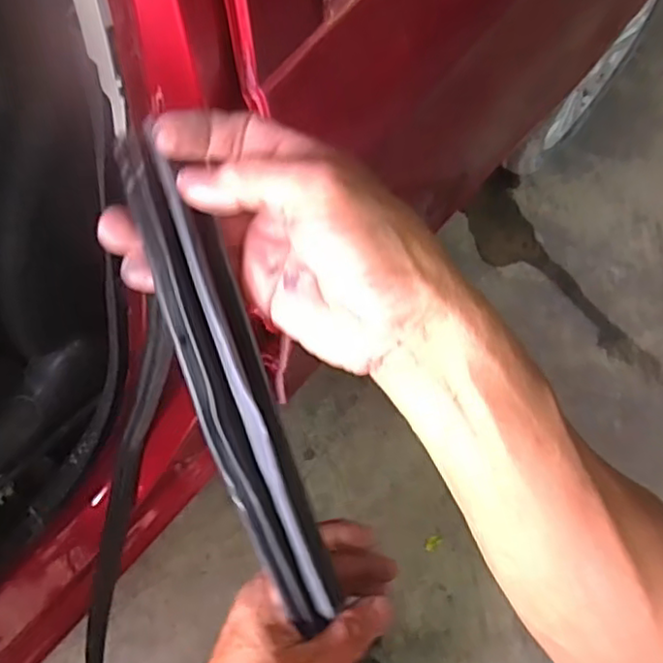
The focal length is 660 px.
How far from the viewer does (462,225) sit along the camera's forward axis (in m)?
1.602

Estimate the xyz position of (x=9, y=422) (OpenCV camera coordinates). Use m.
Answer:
(-0.453, 0.127, 0.920)

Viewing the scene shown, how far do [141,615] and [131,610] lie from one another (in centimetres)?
2.1

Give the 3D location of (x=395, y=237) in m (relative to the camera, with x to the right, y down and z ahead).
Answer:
(0.025, -0.036, 0.255)

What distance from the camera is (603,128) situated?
5.756ft

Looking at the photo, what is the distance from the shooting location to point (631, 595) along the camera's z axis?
0.923 ft

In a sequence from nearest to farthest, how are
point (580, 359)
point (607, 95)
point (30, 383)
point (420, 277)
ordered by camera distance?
point (420, 277)
point (30, 383)
point (580, 359)
point (607, 95)

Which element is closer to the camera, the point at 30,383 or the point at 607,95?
the point at 30,383

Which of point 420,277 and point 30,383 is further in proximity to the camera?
point 30,383

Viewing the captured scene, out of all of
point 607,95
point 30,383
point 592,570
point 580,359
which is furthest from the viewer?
point 607,95

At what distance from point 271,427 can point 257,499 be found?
1.42 inches

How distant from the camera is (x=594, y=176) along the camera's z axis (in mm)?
1682

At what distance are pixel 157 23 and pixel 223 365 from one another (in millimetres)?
280

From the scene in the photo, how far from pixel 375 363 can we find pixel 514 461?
74 mm

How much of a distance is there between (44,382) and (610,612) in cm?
79.9

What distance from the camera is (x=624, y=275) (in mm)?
1593

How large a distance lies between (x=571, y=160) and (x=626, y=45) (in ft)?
0.939

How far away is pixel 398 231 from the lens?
0.843 ft

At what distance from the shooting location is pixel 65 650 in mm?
1206

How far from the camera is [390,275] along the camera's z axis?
0.837 feet

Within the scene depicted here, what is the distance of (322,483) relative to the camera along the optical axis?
133.3cm

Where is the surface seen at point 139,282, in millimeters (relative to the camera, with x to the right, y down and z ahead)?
(-92, -24, 315)

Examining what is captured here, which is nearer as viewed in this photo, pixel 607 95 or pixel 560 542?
pixel 560 542
